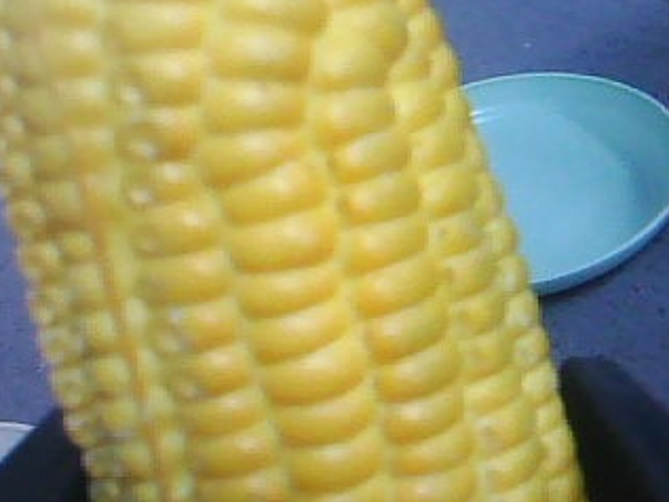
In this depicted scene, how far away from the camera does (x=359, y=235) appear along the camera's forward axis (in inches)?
3.34

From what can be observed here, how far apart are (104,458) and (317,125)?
0.115ft

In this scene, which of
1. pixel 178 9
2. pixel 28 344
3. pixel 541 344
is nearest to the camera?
pixel 178 9

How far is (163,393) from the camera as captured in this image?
0.280 feet

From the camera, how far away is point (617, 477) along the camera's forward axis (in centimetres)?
9.3

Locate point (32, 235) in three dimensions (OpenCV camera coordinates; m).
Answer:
(-0.026, -0.001, 0.090)

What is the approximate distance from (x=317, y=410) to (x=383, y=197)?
0.71 inches

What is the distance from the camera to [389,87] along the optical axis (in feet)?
0.283

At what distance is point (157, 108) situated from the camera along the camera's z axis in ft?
0.264

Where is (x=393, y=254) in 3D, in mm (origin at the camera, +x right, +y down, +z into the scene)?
(5, 0, 86)

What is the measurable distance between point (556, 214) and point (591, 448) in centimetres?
48.8

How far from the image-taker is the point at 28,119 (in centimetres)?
8.5

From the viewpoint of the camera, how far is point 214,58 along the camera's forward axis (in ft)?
0.262

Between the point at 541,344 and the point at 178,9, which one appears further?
the point at 541,344

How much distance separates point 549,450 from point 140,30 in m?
0.053

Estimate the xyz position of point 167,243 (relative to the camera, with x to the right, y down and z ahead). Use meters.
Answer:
(-0.013, -0.001, 0.083)

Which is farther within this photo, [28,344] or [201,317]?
[28,344]

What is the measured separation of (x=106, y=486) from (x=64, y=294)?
0.017m

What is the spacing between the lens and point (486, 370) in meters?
0.092

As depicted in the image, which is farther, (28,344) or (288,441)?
(28,344)

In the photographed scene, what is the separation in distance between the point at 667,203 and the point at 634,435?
0.461m

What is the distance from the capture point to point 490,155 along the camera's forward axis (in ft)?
2.076

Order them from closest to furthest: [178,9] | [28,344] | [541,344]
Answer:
[178,9] → [541,344] → [28,344]
